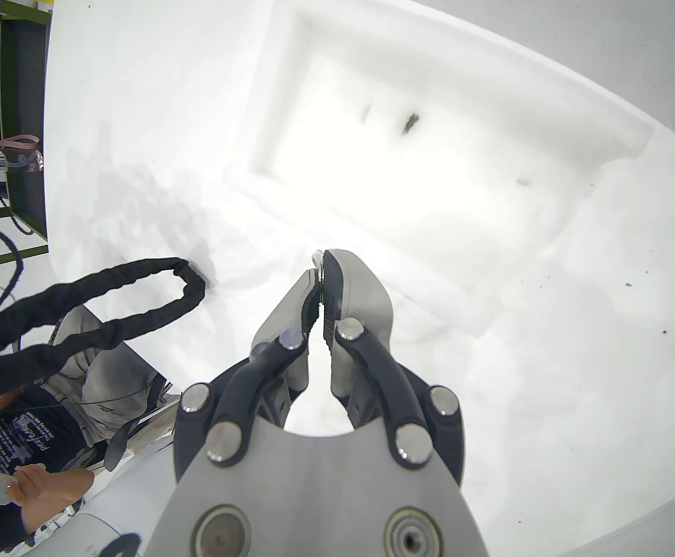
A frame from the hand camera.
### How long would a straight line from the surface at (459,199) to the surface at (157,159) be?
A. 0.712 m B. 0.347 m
B

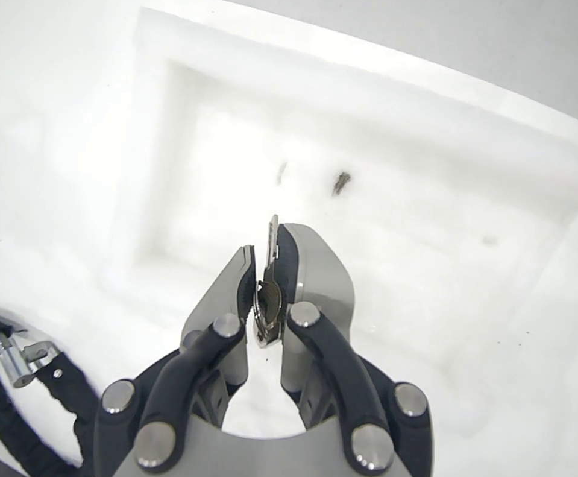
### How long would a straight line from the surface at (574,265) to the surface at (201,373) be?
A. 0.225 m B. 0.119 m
A

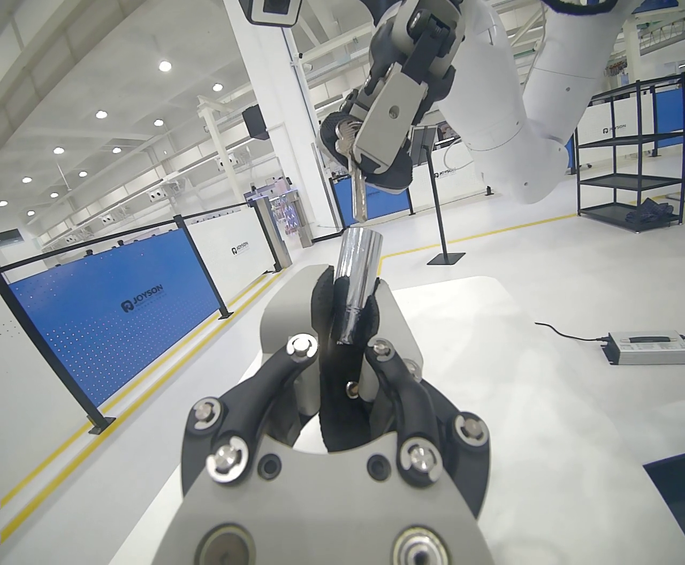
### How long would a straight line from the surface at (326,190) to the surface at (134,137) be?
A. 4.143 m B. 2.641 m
A

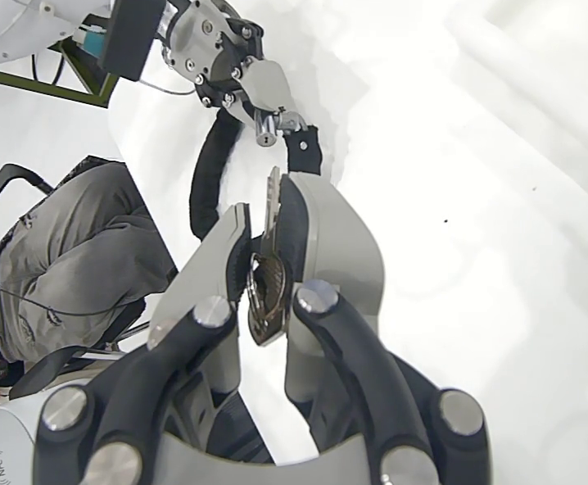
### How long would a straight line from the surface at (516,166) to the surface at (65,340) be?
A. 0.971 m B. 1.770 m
A

